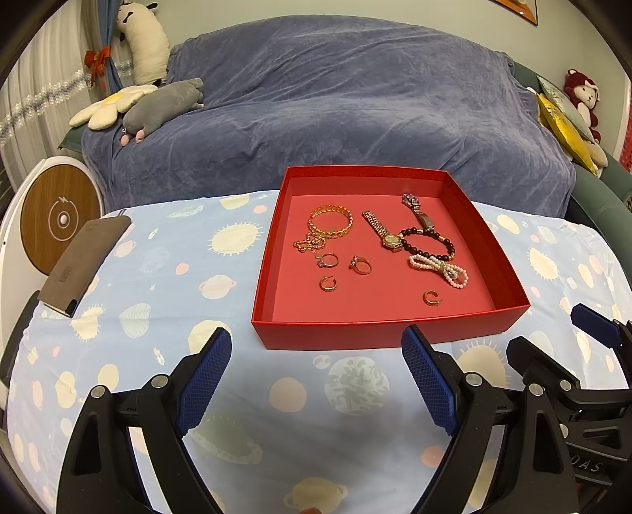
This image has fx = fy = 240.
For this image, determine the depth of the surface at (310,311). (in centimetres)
22.9 centimetres
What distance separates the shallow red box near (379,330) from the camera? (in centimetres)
17.0 centimetres
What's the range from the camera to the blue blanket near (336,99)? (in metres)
0.790 metres
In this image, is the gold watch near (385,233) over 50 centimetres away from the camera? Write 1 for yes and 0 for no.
0
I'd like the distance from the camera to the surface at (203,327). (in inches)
8.5 inches
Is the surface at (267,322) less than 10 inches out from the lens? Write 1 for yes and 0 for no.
1
